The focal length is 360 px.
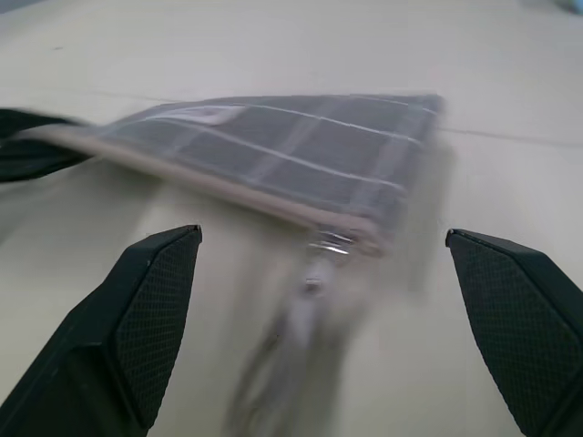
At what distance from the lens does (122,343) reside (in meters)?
0.058

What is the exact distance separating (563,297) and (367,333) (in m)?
0.081

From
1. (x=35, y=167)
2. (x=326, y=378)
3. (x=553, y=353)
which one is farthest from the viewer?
(x=35, y=167)

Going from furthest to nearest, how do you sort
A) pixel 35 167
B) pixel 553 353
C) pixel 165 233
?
pixel 35 167
pixel 165 233
pixel 553 353

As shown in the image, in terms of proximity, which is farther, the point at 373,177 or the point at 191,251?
the point at 373,177

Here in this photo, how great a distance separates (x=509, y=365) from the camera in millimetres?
72

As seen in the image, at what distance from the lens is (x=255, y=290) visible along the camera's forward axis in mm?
146

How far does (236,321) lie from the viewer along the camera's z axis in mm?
138

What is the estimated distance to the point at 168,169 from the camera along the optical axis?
0.524ft

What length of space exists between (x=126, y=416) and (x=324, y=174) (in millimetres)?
117

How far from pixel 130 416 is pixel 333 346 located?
85 mm

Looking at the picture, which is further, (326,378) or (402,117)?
(402,117)

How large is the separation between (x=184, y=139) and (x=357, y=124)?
0.093 m

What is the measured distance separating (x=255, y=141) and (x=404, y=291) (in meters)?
0.099

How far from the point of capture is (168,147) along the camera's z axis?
0.565ft

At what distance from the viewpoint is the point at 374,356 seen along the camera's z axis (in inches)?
5.14

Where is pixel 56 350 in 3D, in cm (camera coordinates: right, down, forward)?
(-3.5, 2.0, 5.4)

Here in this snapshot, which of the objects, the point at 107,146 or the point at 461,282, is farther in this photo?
the point at 107,146

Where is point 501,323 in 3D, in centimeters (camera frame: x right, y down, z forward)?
(4.5, 2.2, 7.5)

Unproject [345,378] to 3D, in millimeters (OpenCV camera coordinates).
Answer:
(21, 57, 127)

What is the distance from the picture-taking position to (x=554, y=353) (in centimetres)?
6.0

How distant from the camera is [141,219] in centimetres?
19.0

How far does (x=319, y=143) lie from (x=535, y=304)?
5.05 inches
